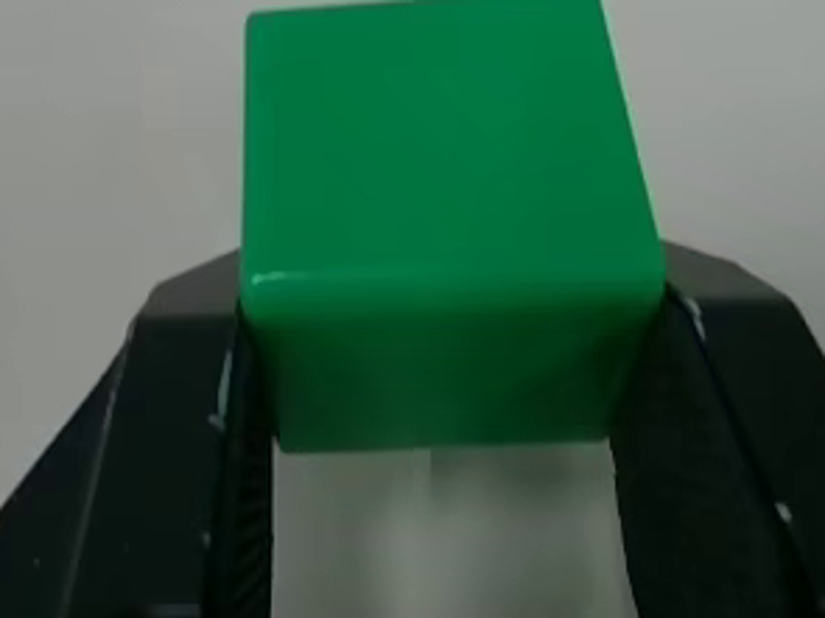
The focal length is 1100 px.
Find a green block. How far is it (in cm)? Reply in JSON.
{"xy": [451, 244], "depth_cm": 7.7}
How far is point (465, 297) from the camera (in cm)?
7.6
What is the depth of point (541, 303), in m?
0.075
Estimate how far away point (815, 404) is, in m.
0.066
